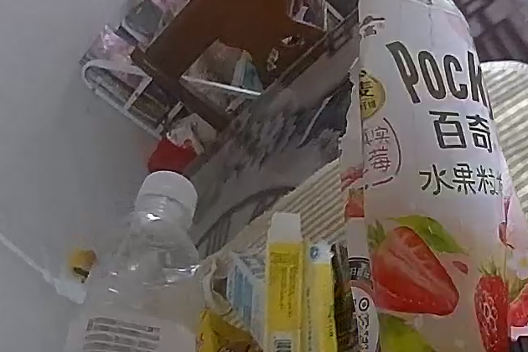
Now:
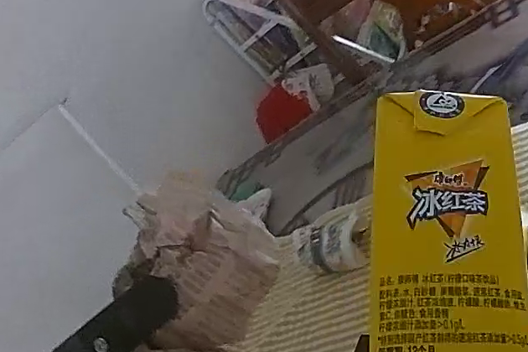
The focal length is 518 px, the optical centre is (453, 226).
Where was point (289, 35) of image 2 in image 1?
[165, 88]
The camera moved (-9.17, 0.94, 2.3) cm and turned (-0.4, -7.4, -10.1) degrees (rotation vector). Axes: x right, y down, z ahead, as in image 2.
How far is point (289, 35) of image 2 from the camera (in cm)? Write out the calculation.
In image 1: (165, 88)
Lens distortion: too large to triangulate
Estimated depth ≈ 116.7 cm
